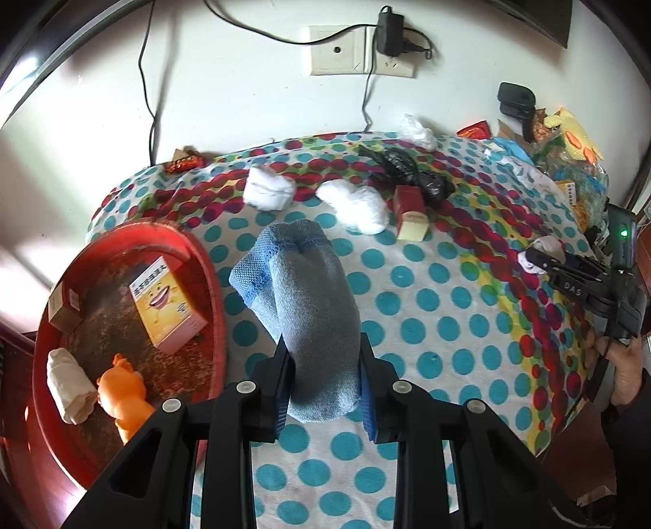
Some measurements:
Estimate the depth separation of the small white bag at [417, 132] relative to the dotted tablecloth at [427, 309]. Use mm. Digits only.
125
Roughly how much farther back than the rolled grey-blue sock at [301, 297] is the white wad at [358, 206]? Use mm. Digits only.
134
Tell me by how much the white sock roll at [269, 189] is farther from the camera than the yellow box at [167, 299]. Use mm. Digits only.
60
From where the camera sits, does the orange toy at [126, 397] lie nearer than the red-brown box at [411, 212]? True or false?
True
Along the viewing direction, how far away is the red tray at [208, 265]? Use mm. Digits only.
205
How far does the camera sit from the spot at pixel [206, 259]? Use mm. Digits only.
208
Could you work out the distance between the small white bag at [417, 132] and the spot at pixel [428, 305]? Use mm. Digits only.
299
